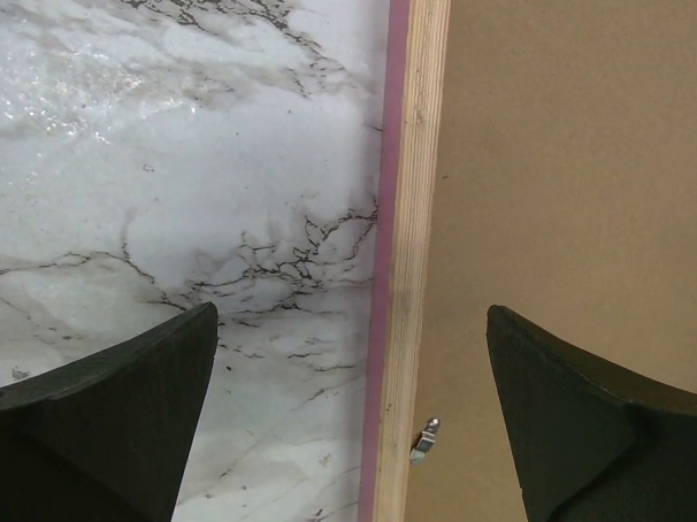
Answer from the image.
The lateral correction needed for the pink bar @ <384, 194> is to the right.
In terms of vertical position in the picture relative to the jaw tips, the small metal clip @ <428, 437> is further down.
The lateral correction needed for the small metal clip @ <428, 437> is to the right.
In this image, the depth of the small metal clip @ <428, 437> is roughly 21.5 cm.
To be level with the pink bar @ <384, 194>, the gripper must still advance 5.5 cm.
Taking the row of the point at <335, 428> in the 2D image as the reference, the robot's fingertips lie above it.
